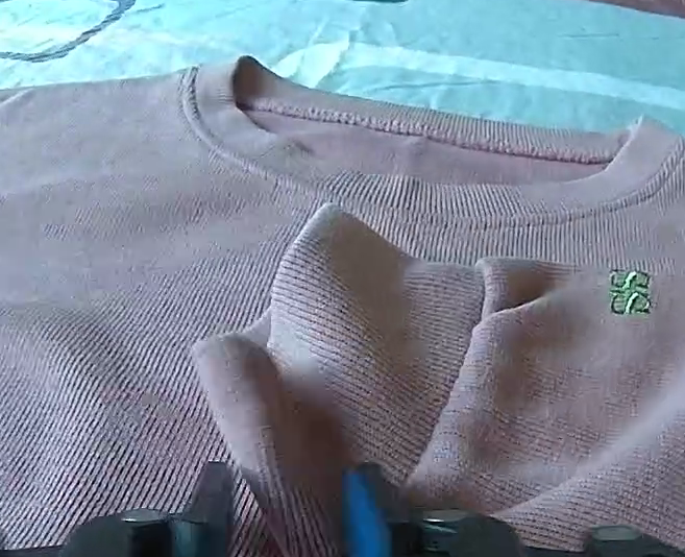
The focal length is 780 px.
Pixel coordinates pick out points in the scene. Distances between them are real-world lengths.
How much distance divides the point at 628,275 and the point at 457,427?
0.297ft

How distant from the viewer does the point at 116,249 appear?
234mm

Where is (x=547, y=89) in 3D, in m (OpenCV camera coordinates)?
(0.094, -0.086, 0.340)

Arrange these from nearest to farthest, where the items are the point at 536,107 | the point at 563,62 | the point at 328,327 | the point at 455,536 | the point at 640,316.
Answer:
1. the point at 455,536
2. the point at 328,327
3. the point at 640,316
4. the point at 536,107
5. the point at 563,62

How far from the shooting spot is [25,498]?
16.1 cm

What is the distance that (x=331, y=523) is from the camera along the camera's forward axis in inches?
5.23

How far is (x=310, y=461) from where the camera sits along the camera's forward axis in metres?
0.14

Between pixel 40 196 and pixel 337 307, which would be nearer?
pixel 337 307

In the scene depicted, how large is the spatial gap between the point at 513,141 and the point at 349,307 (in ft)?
0.45

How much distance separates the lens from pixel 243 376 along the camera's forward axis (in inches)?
5.69

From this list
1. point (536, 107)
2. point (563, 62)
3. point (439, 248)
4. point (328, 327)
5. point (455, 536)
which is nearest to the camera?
point (455, 536)

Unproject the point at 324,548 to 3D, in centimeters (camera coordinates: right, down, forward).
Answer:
(-0.3, 4.7, 13.2)

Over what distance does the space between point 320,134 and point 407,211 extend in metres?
0.06

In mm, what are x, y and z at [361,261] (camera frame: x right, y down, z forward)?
(5, -4, 194)

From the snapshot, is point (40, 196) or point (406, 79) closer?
point (40, 196)

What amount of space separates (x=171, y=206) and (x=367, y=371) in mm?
107

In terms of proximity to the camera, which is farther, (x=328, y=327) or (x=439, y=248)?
(x=439, y=248)

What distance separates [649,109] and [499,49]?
8.3 centimetres

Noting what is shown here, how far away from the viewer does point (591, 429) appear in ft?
0.57

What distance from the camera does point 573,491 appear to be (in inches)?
5.68

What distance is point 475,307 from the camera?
0.20m

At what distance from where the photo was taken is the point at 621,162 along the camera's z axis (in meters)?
0.28

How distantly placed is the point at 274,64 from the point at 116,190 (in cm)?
12.8
